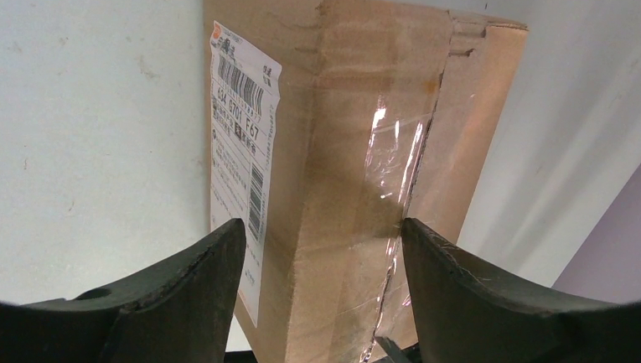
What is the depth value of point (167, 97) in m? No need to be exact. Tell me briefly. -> Looking through the camera, point (167, 97) is about 0.20 m away.
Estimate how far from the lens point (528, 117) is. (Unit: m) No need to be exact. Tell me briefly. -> Point (528, 117) is at a depth of 0.38 m.
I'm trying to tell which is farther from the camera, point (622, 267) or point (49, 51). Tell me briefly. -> Of point (622, 267) and point (49, 51), the camera is farther from point (622, 267).
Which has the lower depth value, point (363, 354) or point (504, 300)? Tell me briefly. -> Comparing point (363, 354) with point (504, 300), the nearer to the camera is point (504, 300).
